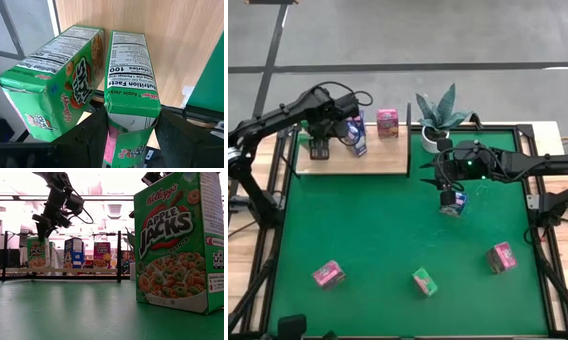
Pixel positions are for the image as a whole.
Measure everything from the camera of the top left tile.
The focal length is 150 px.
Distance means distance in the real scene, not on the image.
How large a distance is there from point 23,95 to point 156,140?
33.7 cm

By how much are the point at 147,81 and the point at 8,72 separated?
3.92 inches

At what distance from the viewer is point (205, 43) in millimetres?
164

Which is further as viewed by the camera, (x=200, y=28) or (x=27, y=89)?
(x=200, y=28)

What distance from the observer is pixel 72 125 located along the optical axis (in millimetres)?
151

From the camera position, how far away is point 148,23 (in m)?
0.169

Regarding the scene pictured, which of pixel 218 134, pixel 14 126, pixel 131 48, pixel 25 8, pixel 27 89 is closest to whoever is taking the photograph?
pixel 27 89

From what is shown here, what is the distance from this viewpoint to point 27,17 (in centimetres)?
124.0

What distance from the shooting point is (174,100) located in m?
0.223

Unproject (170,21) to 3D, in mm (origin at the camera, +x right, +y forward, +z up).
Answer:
(64, 161, 68)

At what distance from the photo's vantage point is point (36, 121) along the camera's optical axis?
124mm

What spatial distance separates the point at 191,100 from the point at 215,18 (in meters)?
0.158

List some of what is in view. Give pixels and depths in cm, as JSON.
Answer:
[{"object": "green cereal carton", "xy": [60, 80], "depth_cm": 11.6}]

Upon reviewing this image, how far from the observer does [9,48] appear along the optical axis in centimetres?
152.6

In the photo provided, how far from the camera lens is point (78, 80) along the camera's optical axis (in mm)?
146

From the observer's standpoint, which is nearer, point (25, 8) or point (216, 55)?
point (216, 55)

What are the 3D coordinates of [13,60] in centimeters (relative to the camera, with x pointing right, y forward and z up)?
(-103.9, 162.2, 24.9)

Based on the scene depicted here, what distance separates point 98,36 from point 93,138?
0.134 meters
